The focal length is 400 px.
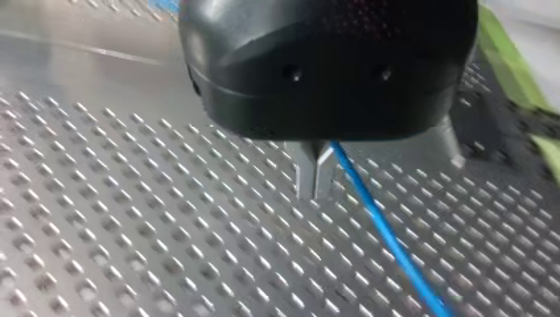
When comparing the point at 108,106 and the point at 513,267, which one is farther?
the point at 108,106

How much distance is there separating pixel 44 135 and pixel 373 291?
0.24m

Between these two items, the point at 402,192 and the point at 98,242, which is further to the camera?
the point at 402,192

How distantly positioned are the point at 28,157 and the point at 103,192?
0.06m

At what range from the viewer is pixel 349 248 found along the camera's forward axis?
0.26m

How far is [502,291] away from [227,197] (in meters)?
0.19

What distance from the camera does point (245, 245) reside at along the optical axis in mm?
245

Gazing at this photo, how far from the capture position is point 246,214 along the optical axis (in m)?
0.26

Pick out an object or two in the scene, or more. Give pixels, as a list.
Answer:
- cable [385, 230]

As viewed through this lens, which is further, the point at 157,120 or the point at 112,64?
the point at 112,64

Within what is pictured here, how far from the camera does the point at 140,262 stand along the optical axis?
22.5cm

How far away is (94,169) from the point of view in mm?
259

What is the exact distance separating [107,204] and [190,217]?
1.98 inches

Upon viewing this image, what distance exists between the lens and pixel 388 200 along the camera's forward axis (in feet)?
0.96

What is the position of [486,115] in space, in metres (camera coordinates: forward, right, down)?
(0.388, 0.195, -0.054)

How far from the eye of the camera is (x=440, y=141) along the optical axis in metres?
0.35

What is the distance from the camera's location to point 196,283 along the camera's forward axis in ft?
0.73

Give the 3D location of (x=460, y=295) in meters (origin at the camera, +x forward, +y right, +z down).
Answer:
(0.252, 0.110, 0.078)
